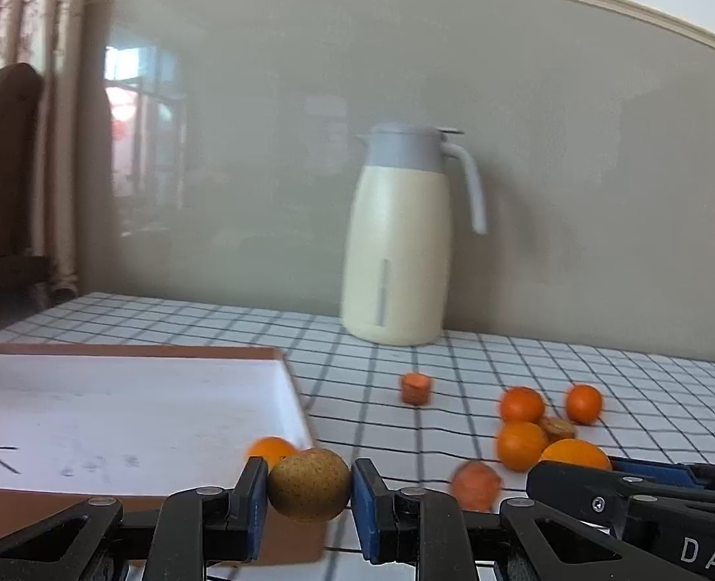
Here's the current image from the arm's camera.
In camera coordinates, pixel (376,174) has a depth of 58 cm.
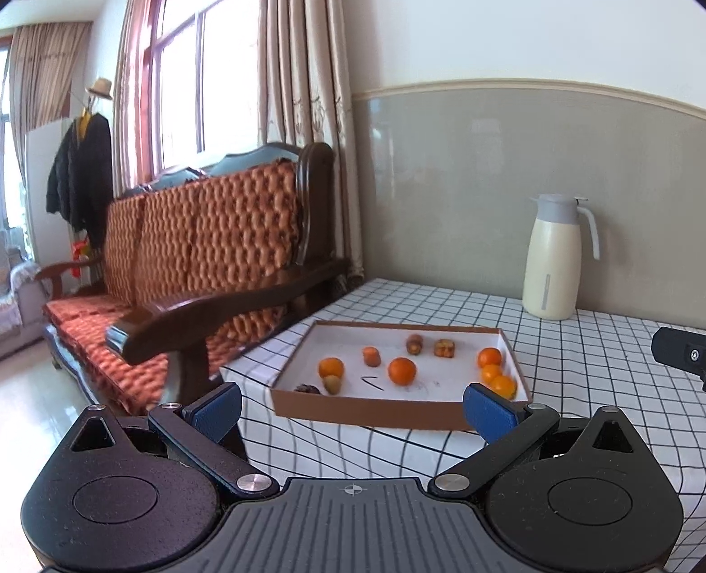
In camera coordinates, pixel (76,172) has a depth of 155 cm.
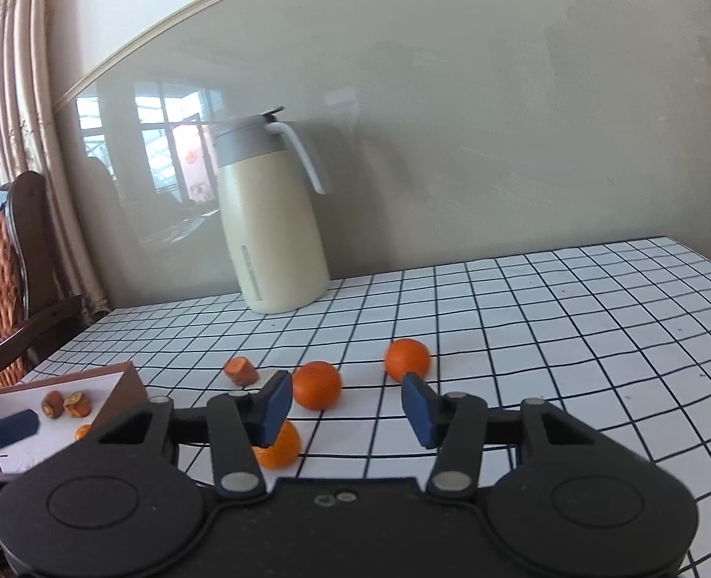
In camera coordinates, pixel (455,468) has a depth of 6 cm.
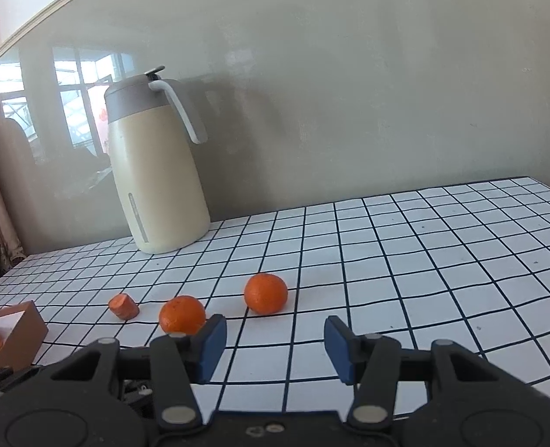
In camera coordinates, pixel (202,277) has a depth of 38 cm.
